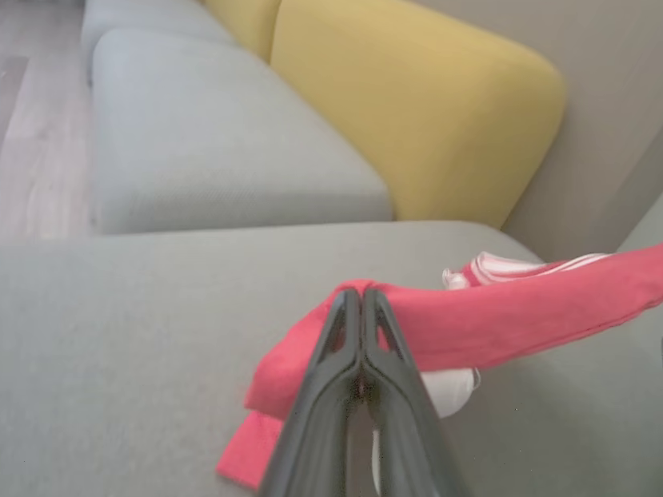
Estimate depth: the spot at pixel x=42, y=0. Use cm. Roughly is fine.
294 cm, roughly.
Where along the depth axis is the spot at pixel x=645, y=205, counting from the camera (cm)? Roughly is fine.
Around 93 cm.
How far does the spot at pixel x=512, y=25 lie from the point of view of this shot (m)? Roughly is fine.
About 1.01 m.
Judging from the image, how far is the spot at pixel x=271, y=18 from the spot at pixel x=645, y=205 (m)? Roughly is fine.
1.50 m
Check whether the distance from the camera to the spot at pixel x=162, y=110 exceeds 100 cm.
No
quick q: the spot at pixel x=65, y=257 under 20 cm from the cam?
No
